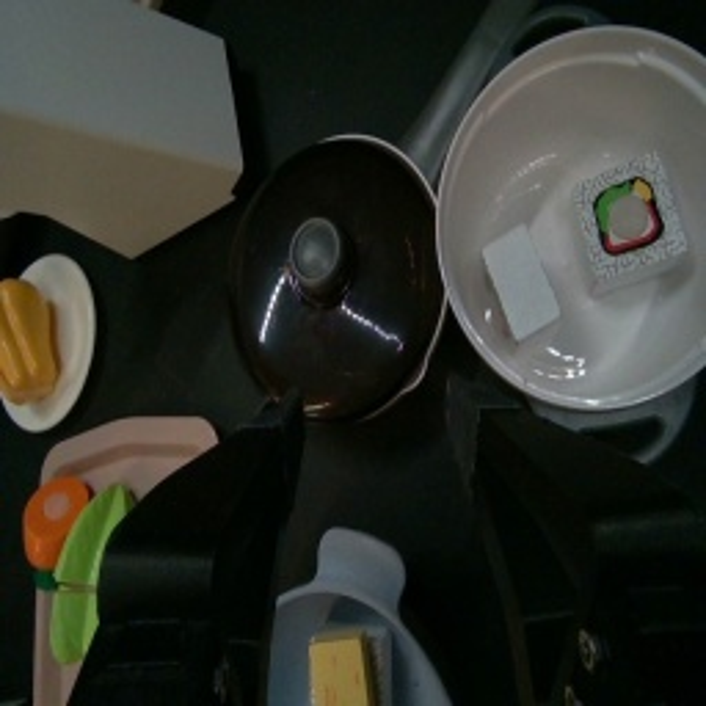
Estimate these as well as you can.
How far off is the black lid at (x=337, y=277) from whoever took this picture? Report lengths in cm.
~20.3 cm.
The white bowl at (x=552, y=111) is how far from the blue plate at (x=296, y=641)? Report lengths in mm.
~236 mm.
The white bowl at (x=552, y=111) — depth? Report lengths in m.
~0.201 m.
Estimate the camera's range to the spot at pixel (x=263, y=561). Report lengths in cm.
~11.2 cm.
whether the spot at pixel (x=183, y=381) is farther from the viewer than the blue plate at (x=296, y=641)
Yes.
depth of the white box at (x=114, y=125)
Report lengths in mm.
~223 mm.
